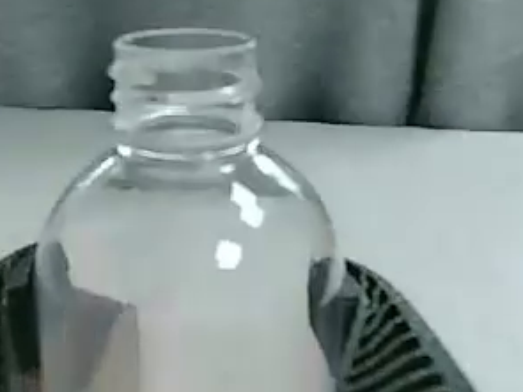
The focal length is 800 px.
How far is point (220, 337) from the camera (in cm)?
11.2
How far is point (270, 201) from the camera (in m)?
0.117
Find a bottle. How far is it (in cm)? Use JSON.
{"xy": [188, 261], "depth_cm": 11.1}
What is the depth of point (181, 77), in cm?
11.3
